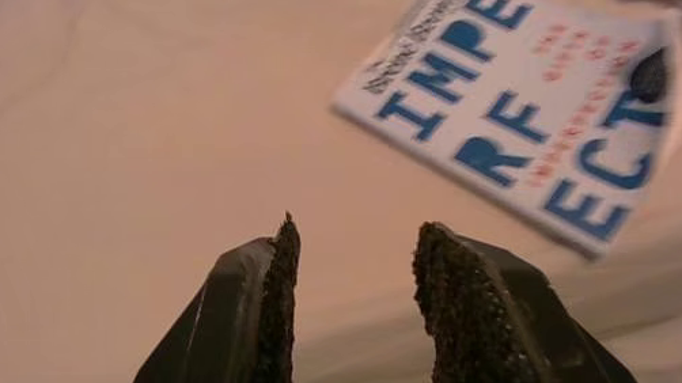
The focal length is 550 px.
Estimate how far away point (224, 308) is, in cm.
7.2
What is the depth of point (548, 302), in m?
0.071
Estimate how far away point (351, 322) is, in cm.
33.3
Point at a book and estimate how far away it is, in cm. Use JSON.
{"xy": [518, 102], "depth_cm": 36.5}
